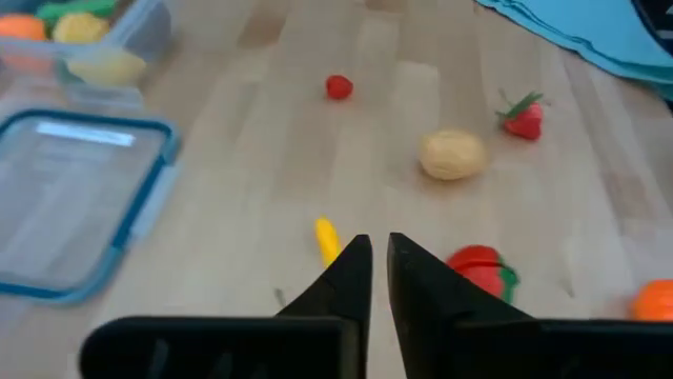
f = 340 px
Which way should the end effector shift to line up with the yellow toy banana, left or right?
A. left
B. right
A
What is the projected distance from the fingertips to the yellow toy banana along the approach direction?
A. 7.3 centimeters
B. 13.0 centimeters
B
